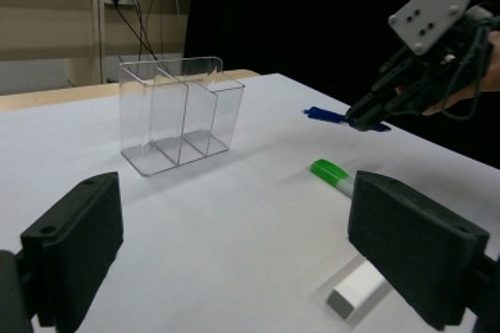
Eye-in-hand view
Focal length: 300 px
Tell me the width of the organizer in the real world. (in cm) ~13 cm
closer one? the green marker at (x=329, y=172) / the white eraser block The white eraser block
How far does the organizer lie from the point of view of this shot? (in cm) ~29 cm
